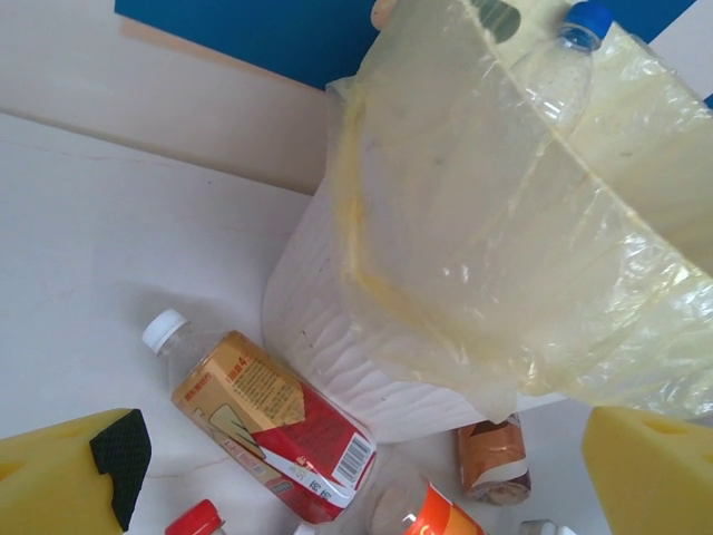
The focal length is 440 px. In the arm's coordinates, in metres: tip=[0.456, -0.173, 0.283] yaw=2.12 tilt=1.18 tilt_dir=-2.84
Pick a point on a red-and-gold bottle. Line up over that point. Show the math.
Red-and-gold bottle: at (273, 424)
Spot straight below the gripper: below the image
Gap right in the image: about 0.045 m
Gap up in the image: about 0.064 m
Image right, in the arm's axes = (cos(yaw), sin(yaw)) = (cos(2.12), sin(2.12)) = (-0.522, 0.853)
Image up, in the arm's axes = (-sin(yaw), cos(yaw)) = (-0.853, -0.522)
Move = gap right * image right + gap up * image up = 0.045 * (-0.522, 0.853) + 0.064 * (-0.853, -0.522) = (-0.078, 0.005) m
Target = tip + move = (0.456, -0.173) + (-0.078, 0.005) = (0.378, -0.168) m
Length of the move = sqrt((-0.078)^2 + 0.005^2) = 0.078 m
Lined up already (within 0.02 m)? 0.078 >= 0.02, so no
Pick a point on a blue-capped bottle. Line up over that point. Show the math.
Blue-capped bottle: at (563, 56)
Spot straight below the gripper: below the image
Gap right in the image: about 0.169 m
Gap up in the image: about 0.296 m
Image right, in the arm's axes = (cos(yaw), sin(yaw)) = (cos(2.12), sin(2.12)) = (-0.522, 0.853)
Image up, in the arm's axes = (-sin(yaw), cos(yaw)) = (-0.853, -0.522)
Move = gap right * image right + gap up * image up = 0.169 * (-0.522, 0.853) + 0.296 * (-0.853, -0.522) = (-0.341, -0.010) m
Target = tip + move = (0.456, -0.173) + (-0.341, -0.010) = (0.115, -0.183) m
Length of the move = sqrt((-0.341)^2 + (-0.010)^2) = 0.341 m
Lined up already (within 0.02 m)? 0.341 >= 0.02, so no
